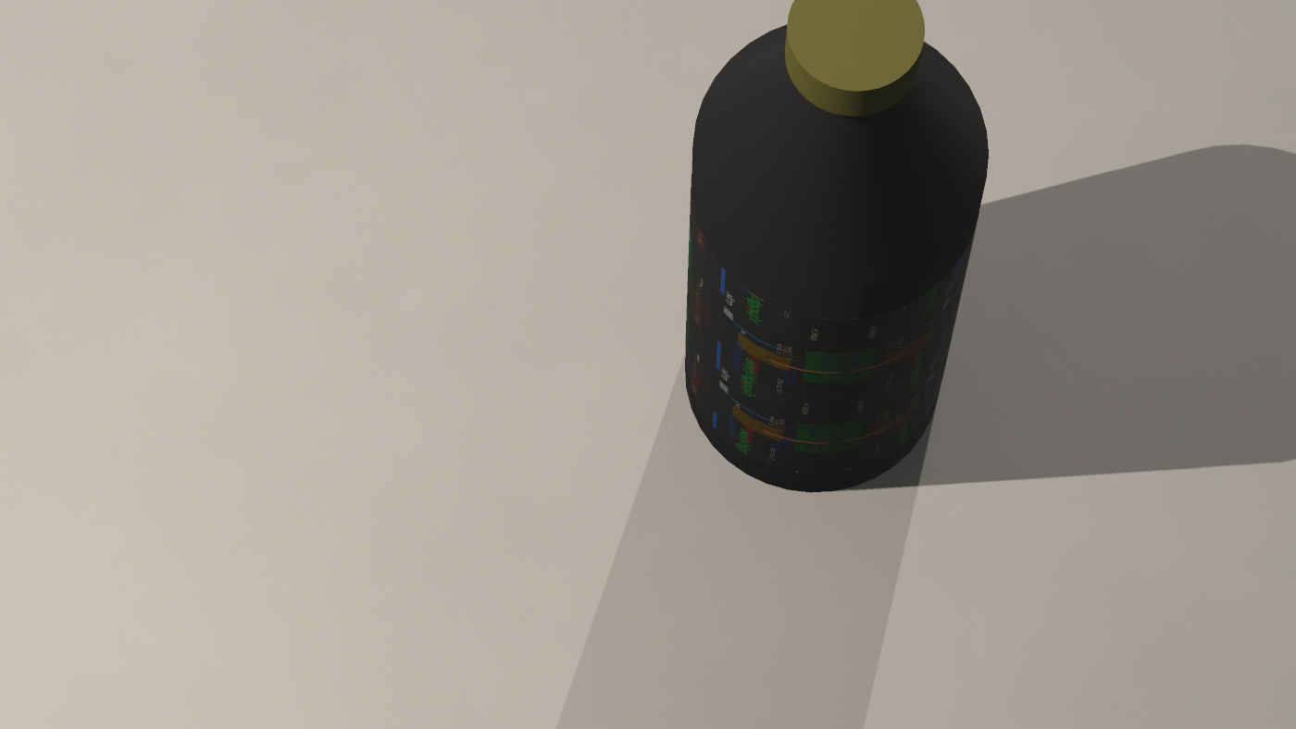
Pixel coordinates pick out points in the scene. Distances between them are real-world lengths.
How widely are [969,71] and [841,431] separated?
139 mm

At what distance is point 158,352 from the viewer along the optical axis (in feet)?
3.291

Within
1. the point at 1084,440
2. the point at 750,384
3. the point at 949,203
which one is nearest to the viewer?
the point at 949,203

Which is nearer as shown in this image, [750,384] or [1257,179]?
[750,384]

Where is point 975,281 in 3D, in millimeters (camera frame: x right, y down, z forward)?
(89, -23, 1011)

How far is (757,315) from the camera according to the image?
88.4 centimetres

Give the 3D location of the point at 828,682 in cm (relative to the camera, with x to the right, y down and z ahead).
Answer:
(4.7, 8.3, 97.1)

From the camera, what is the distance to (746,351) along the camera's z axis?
91.0cm

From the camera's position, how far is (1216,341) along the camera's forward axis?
1005 millimetres

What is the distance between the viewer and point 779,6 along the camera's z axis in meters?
1.041

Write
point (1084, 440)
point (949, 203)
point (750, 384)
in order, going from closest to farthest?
1. point (949, 203)
2. point (750, 384)
3. point (1084, 440)

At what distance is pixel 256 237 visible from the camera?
1.015m

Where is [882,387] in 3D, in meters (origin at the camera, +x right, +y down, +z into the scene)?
(0.058, 0.006, 0.922)

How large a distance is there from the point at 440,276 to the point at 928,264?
197 mm

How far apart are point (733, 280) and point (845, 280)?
36 millimetres

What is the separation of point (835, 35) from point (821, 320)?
0.302 feet

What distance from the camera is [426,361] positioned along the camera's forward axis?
39.47 inches

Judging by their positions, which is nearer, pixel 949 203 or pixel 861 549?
pixel 949 203

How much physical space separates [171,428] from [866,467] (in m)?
0.187

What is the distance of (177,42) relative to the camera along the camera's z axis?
3.400 ft

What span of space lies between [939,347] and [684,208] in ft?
0.380

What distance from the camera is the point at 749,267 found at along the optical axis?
0.862 metres

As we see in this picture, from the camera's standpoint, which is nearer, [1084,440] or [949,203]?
[949,203]
